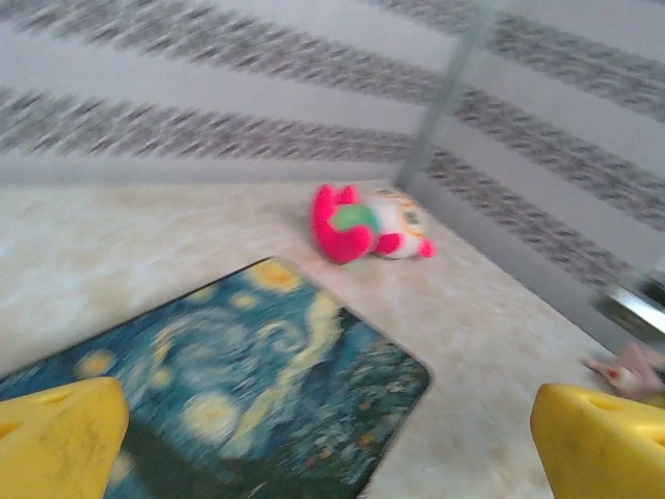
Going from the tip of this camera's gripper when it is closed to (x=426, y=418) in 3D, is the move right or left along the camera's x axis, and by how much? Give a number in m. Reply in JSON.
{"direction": "right", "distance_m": 0.097}

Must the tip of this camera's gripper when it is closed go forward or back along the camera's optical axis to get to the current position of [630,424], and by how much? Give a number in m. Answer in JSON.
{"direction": "back", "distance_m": 0.023}

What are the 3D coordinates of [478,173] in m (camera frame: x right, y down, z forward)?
(0.309, -0.161, 0.825)

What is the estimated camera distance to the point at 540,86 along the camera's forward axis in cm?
71.8

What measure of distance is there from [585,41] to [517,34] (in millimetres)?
118

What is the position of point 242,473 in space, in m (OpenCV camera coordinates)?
(-0.044, 0.116, 0.213)

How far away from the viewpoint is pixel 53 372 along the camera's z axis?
0.732 feet

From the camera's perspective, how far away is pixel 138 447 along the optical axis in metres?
0.206

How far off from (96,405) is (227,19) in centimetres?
55.0

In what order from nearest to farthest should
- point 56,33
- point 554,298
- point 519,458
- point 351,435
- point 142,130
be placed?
point 351,435 < point 519,458 < point 56,33 < point 142,130 < point 554,298

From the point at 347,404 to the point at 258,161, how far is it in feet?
1.644

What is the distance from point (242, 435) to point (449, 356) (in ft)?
1.052

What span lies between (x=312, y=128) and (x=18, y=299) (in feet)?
1.662

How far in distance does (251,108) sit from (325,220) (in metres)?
0.218

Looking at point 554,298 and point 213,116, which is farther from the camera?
point 554,298

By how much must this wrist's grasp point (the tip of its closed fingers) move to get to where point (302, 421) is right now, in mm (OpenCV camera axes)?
(-15, 69, 157)

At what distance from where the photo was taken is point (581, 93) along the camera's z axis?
0.671 m

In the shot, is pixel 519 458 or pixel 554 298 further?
pixel 554 298

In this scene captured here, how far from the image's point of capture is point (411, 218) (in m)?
0.596

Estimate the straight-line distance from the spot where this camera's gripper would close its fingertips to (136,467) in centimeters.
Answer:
15.7

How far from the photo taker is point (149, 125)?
1.771 feet

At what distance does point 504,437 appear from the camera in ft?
1.342

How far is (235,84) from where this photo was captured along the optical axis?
1.898ft

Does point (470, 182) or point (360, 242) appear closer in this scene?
point (360, 242)

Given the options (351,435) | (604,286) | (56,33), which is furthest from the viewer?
(604,286)

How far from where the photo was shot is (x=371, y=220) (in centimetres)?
56.9

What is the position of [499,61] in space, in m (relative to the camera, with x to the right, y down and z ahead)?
(0.328, -0.361, 0.766)
